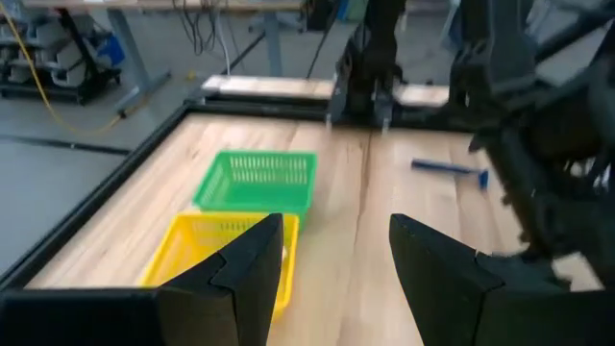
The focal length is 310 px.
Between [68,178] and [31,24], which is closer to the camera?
[68,178]

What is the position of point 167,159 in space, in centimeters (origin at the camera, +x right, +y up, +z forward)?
(-25.5, 3.0, 55.5)

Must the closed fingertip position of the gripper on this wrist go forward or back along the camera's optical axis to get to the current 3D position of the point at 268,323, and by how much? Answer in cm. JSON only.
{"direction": "back", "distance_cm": 2.2}

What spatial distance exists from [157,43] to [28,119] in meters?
1.68

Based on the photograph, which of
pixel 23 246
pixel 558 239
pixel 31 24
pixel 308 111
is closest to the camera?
pixel 558 239

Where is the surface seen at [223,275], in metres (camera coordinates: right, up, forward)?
(-0.018, -0.021, 0.065)

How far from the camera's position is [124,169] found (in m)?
0.52

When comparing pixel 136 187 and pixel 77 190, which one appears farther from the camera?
pixel 77 190

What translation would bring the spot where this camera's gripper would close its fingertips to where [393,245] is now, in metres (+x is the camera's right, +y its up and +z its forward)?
(0.017, -0.004, -0.007)

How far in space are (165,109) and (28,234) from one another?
49.31 inches

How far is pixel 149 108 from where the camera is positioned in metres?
2.48

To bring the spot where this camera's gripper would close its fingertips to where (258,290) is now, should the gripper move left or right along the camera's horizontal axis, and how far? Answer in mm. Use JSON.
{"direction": "left", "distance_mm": 23}

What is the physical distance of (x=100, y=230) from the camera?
439 mm

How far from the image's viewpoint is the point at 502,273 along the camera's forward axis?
6.3 cm

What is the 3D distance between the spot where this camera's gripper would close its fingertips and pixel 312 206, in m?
0.34

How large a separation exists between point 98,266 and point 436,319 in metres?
0.45

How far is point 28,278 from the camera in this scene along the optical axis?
14.99 inches

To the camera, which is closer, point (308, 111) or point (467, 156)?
point (467, 156)

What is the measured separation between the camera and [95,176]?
6.108 ft

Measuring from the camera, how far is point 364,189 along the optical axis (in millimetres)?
475

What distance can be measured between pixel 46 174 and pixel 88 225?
6.395ft

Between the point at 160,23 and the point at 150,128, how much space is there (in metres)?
2.66

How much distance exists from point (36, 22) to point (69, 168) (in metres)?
1.13

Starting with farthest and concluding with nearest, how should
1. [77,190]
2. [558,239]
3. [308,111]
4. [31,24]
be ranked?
[31,24] > [77,190] > [308,111] > [558,239]

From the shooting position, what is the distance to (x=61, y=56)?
234.7cm

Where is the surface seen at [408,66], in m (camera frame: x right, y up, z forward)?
(0.866, 0.957, 2.724)

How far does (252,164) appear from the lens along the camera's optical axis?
1.563 feet
